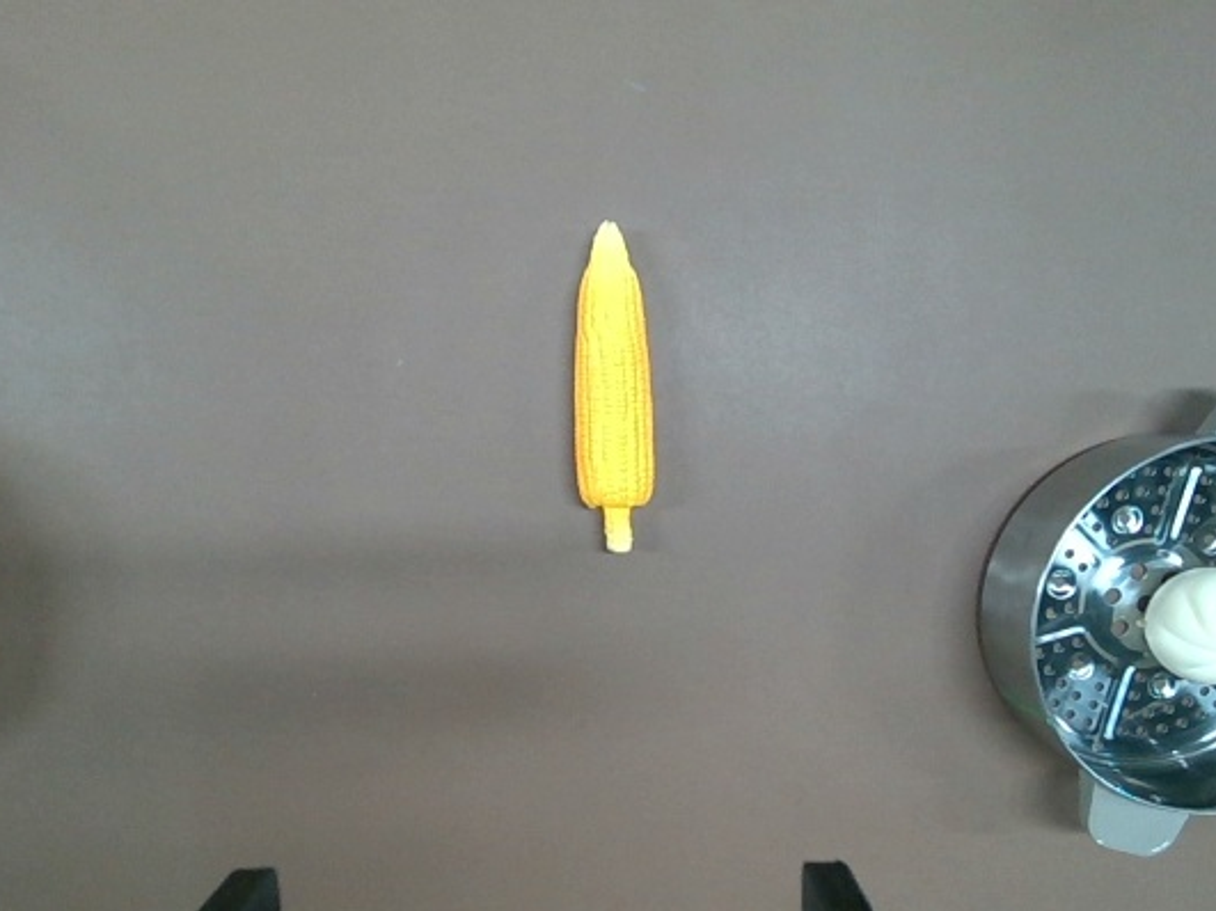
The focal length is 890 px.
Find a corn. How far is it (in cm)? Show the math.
Pixel: (610, 394)
Edge pixels: (614, 225), (614, 550)
Size in pixels = 550 - 225 = 325 px
True size ≈ 20.6 cm
Distance from the camera = focal length × true size / size in pixels = 890 × 20.6 / 325 = 56.4 cm
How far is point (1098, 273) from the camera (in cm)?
57.5
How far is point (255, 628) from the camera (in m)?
0.617
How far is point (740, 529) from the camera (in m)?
0.603
